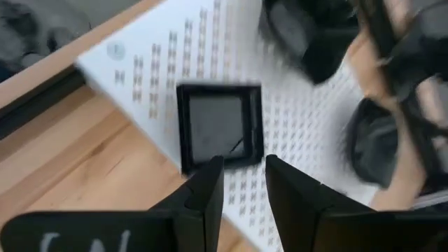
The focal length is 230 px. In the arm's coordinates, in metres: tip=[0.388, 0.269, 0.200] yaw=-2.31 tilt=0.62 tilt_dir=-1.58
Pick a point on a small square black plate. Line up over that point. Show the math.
Small square black plate: pixel (218, 126)
Going straight down, the gripper lands at: (158, 150)
Error right in the picture: about 0.010 m
Error up in the picture: about 0.023 m
Picture right, in the arm's axes = (cos(yaw), sin(yaw)) = (cos(-2.31), sin(-2.31)) = (-0.674, -0.739)
Picture up, in the arm's axes = (-sin(yaw), cos(yaw)) = (0.739, -0.674)
Move = error right * picture right + error up * picture up = 0.010 * (-0.674, -0.739) + 0.023 * (0.739, -0.674) = (0.010, -0.023) m
New position = tip + move = (0.388, 0.269) + (0.010, -0.023) = (0.398, 0.246) m
Length of the move = sqrt(0.010^2 + (-0.023)^2) = 0.025 m
Lined up already (within 0.02 m)? 0.025 >= 0.02, so no
